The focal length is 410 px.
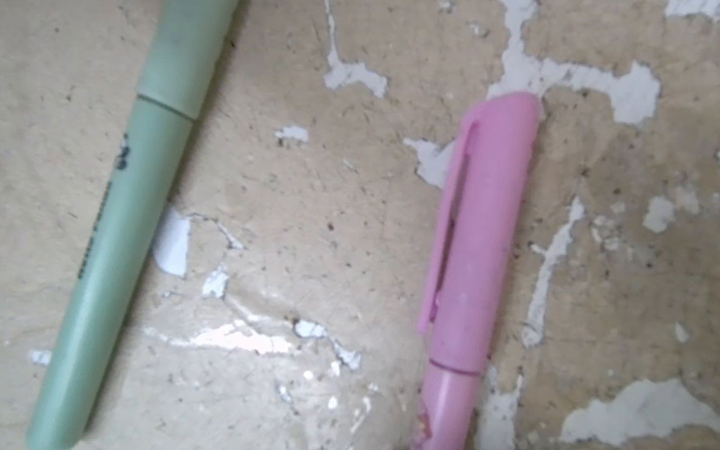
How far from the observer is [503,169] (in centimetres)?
8.6

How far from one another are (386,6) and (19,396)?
0.425 ft

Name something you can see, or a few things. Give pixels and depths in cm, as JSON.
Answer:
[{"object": "pink cap", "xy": [488, 214], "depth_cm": 8.6}, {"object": "capped pink pen", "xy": [452, 404], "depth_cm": 8.3}]

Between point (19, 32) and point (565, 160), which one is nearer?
point (565, 160)

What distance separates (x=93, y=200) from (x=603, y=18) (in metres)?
0.133

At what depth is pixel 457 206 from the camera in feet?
0.320

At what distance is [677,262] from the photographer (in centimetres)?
8.4

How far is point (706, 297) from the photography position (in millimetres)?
82

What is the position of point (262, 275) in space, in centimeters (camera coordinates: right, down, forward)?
(-2.3, 1.2, 10.7)

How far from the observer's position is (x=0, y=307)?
4.82 inches

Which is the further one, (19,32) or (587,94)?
(19,32)

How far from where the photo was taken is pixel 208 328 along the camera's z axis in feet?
0.358

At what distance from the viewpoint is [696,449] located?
0.079m

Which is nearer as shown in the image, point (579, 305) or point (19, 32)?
point (579, 305)

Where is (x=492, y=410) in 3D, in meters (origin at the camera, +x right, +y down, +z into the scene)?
(0.031, 0.041, 0.091)

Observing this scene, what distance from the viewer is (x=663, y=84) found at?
90mm

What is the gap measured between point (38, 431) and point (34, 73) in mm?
83
